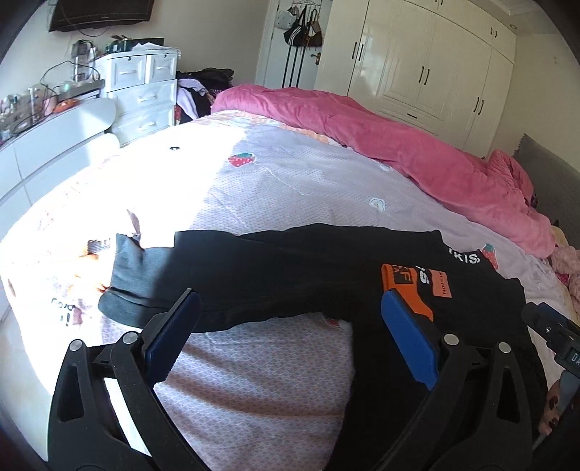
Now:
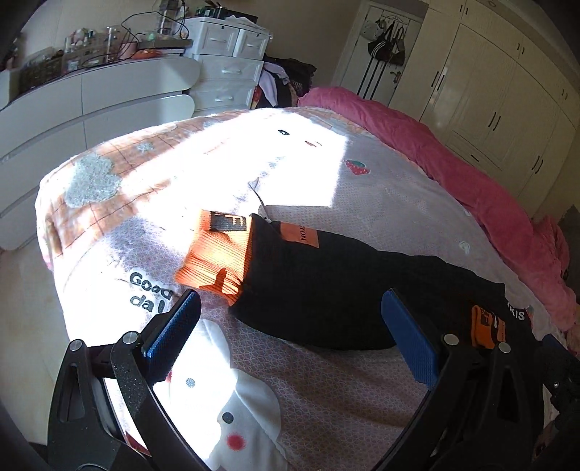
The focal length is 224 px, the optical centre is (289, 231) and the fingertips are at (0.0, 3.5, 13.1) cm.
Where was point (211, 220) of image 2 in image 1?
[88, 247]
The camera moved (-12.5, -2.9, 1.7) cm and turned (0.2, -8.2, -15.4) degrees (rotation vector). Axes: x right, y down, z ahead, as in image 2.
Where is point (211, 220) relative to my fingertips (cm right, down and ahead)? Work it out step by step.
Match in image 1: (88, 247)
Lens distortion: too large to triangulate
Depth by eye ~ 18.3 cm
Right of the camera ~ -6.6 cm
Down from the camera ~ -0.9 cm
Offset = (right, down, depth) - fingertips = (-6.6, -0.9, 18.3) - (0.0, 3.5, 13.1) = (-6.6, -4.4, 5.2) cm
Would closing now pinch that exact spot? no
